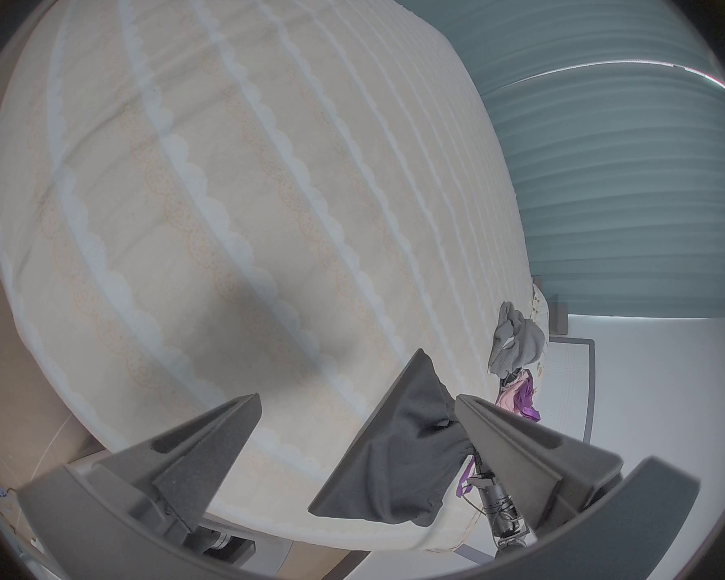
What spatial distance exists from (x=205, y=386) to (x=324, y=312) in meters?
0.102

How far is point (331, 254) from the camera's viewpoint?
0.582 feet

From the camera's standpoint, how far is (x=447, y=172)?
0.337 m

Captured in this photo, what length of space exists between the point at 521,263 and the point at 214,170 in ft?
3.754

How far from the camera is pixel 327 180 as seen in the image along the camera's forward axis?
17.5 centimetres

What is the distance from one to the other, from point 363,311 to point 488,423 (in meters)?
0.147

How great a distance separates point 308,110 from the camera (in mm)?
162

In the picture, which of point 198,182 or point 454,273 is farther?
point 454,273

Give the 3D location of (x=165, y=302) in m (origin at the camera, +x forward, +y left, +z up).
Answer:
(0.097, 0.116, -0.006)

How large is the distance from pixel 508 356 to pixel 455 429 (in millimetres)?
273

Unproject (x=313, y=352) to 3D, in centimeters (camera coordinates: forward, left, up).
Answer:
(16.3, 3.9, -5.0)

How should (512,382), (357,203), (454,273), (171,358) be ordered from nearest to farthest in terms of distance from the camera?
(171,358) → (357,203) → (454,273) → (512,382)

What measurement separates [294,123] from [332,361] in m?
0.211

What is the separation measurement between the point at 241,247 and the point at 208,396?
0.332 ft

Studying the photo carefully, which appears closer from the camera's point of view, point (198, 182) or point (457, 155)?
point (198, 182)

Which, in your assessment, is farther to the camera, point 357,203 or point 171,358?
point 357,203

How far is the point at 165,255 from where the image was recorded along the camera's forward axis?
97 mm

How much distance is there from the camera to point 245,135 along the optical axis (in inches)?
4.98

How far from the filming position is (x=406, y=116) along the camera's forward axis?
26.5cm

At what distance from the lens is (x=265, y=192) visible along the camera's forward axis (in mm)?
140

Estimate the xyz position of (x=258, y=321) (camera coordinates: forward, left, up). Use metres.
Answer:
(0.136, 0.071, -0.021)

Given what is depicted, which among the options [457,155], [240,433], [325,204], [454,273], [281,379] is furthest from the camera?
[457,155]

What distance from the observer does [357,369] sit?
192 mm
